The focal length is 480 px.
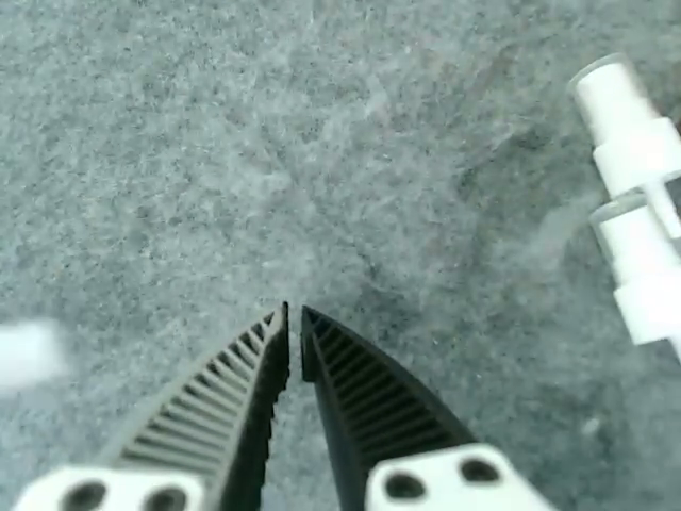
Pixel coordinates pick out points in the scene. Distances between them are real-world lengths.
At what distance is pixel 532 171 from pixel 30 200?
0.163m

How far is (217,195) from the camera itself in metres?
0.155

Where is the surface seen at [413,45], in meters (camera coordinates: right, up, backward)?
(0.024, 0.071, -0.159)

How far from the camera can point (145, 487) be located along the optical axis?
0.070 meters

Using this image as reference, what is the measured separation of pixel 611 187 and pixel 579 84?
0.116 ft

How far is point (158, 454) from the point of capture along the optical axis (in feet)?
0.267

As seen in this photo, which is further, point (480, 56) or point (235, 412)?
point (480, 56)

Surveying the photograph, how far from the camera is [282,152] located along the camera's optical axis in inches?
6.13

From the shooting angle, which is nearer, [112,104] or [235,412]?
[235,412]

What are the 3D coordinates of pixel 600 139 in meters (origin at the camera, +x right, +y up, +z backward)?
(0.076, 0.035, -0.141)

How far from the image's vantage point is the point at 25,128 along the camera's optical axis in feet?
0.550

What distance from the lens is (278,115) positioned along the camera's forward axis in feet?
0.520

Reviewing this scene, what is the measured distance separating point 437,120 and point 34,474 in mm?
165

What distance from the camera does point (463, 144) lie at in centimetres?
15.1

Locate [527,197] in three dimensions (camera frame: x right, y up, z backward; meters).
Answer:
(0.057, 0.019, -0.145)

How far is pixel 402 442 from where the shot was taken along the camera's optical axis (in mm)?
86

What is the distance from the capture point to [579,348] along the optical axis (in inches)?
5.34

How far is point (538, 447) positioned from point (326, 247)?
82mm

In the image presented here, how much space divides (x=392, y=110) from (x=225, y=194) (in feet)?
0.198

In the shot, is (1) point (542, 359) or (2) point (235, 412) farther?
(1) point (542, 359)
